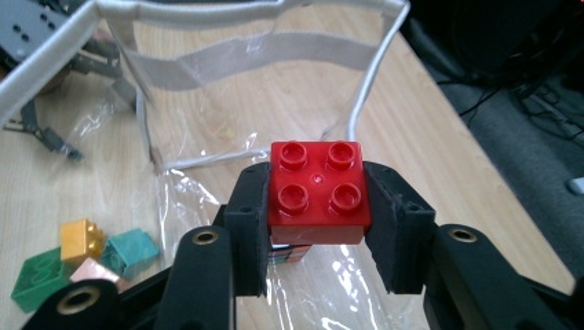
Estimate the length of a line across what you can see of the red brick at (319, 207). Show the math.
Actual span ≈ 3.6 cm
Edges: (319, 142), (319, 244)
Span in the image = 244 − 142 = 102 px
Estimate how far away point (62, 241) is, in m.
0.242
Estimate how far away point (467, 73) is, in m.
1.513
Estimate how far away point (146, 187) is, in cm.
31.0
